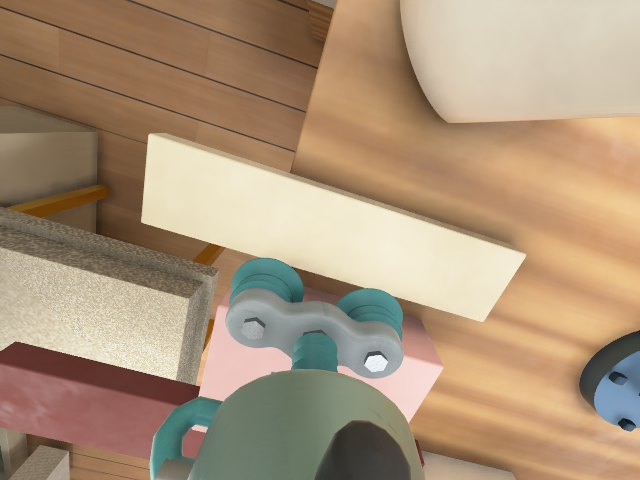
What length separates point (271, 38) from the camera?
33.51 inches

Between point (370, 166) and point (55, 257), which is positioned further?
point (55, 257)

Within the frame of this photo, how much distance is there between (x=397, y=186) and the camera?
0.752 feet

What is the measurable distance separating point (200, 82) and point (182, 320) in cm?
73.9

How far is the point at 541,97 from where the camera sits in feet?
0.34

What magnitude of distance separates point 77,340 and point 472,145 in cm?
83.1

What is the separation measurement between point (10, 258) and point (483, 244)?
0.81 m

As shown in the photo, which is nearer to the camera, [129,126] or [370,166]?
[370,166]

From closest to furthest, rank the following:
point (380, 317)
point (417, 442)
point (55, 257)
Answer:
point (380, 317) → point (417, 442) → point (55, 257)

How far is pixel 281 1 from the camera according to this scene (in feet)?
2.68

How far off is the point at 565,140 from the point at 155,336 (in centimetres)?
73.9

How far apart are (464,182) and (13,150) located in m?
1.03

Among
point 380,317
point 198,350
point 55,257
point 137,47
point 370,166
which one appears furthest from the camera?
point 137,47

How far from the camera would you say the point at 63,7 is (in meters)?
0.84

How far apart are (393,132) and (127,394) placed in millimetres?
351

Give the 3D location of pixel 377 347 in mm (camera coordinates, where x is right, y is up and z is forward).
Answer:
(22, -41, 107)

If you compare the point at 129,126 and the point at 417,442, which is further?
the point at 129,126

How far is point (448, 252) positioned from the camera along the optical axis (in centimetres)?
22.5

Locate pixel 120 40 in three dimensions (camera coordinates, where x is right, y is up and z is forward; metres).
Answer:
(-0.608, 0.608, 0.863)

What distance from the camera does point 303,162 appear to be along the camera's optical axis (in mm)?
224

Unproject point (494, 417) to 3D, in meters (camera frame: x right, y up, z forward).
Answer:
(0.199, -0.202, 0.323)

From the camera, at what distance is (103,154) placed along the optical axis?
3.246ft

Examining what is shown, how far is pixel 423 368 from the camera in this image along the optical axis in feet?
0.72
